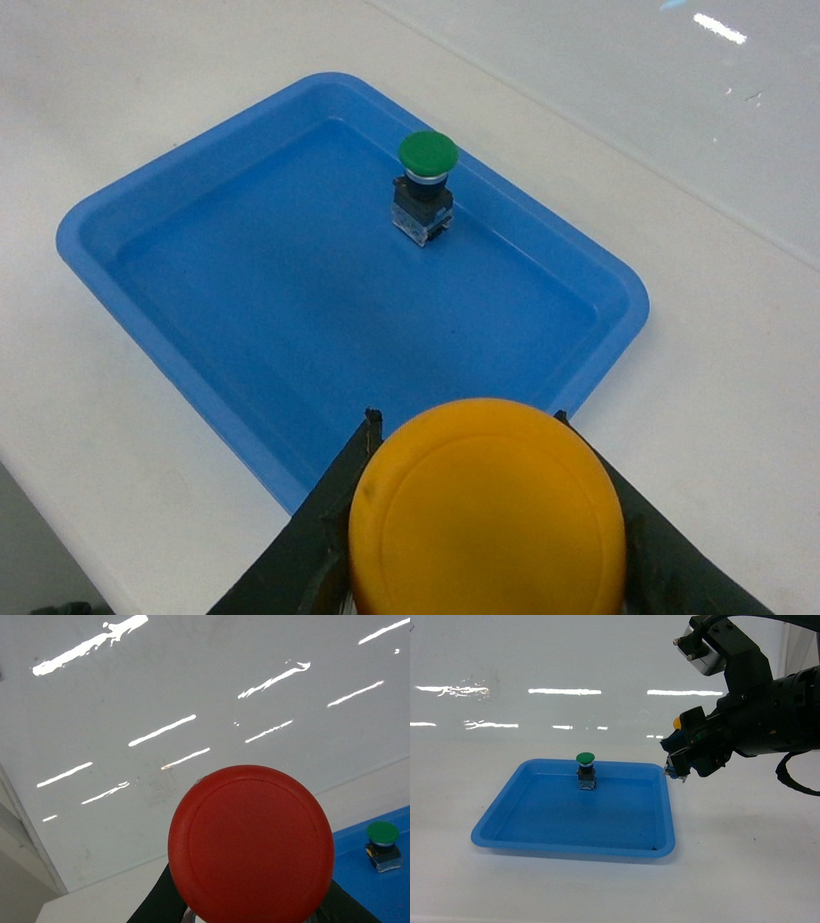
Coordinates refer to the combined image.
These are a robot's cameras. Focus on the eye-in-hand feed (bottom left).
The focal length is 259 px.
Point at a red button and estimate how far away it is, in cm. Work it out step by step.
Position in the image: (252, 846)
Edges: (168, 844), (333, 844)
Size in the image = 333 - 168 = 165 px
Actual size ≈ 3.9 cm
Depth = focal length * actual size / size in the image = 259 * 3.9 / 165 = 6.1 cm
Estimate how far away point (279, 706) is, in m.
0.545
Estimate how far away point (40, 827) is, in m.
0.621
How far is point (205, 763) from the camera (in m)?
0.569
